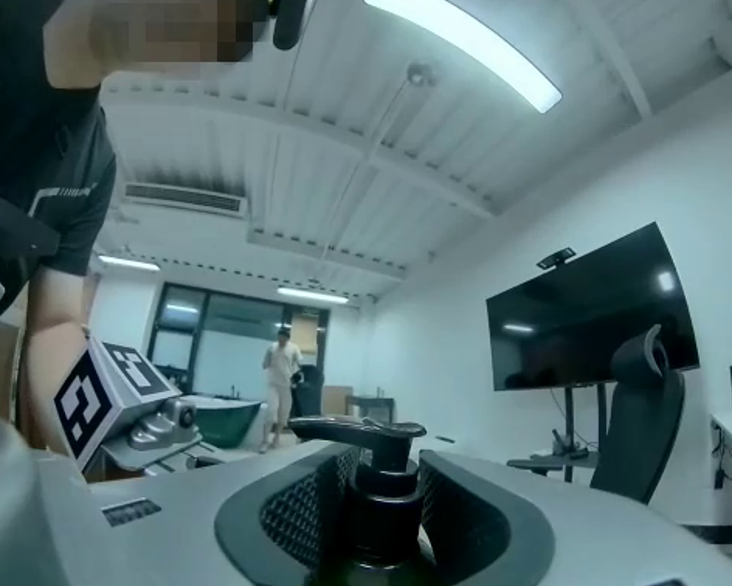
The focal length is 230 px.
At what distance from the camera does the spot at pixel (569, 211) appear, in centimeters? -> Somewhere near 193.4 cm.
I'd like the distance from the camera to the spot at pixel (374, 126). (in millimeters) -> Approximately 2136 mm.
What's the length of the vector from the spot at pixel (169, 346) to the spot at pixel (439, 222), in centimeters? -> It's about 629.9 cm.
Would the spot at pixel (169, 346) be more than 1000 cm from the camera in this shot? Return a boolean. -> false
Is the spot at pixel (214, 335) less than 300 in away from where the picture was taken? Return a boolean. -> true
